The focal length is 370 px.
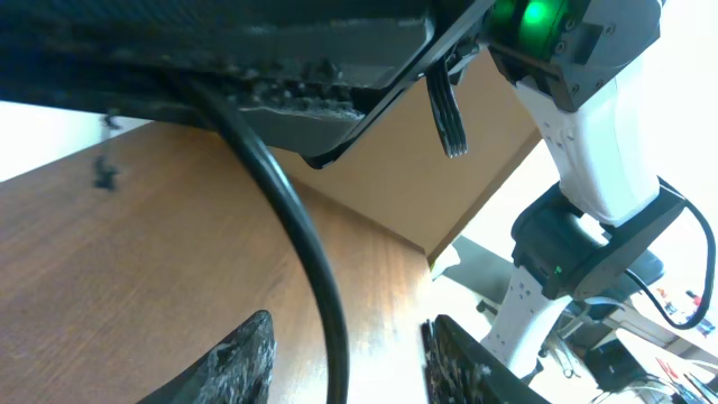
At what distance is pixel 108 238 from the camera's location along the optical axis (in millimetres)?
528

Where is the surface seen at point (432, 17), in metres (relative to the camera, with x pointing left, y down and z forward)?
(-0.016, -0.040, 0.078)

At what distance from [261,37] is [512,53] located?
176mm

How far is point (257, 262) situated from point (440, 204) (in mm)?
585

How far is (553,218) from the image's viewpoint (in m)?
0.372

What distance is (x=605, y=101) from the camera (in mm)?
232

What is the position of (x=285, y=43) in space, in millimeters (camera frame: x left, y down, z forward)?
(13, -29, 65)

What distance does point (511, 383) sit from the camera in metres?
0.063

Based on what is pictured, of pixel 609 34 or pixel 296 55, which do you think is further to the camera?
pixel 609 34

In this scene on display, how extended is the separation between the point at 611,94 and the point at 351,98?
219 millimetres

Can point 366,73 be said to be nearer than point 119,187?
Yes

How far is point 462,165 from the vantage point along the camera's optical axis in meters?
1.007

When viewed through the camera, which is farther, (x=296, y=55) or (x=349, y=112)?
(x=349, y=112)

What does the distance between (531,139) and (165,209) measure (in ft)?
2.896

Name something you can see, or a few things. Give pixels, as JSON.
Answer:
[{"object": "cable plug", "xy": [449, 124]}]

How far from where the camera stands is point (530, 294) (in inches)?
16.20

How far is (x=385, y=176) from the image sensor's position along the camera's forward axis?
1026 millimetres

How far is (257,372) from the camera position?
0.251 feet
